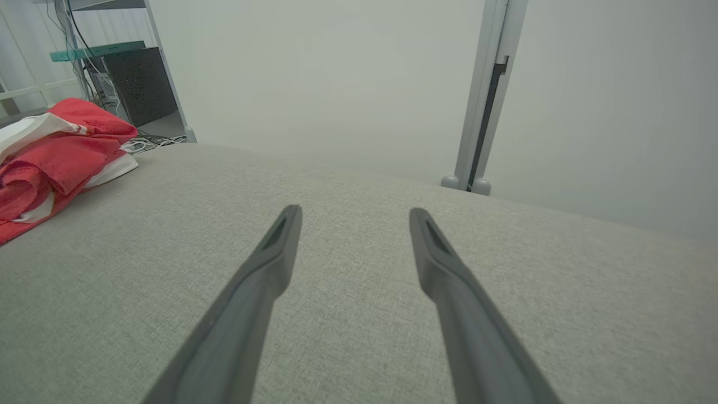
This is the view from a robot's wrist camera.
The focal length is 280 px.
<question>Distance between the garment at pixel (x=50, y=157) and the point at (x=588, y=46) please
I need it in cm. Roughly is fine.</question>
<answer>79 cm</answer>
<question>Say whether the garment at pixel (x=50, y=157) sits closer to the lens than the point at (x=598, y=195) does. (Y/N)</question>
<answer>Y</answer>
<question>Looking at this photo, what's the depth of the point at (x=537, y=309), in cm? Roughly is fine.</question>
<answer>20 cm</answer>
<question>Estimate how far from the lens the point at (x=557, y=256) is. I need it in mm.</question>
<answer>254 mm</answer>
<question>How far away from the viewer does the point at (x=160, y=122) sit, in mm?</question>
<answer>1740 mm</answer>
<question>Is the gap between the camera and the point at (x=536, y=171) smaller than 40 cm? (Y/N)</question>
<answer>N</answer>
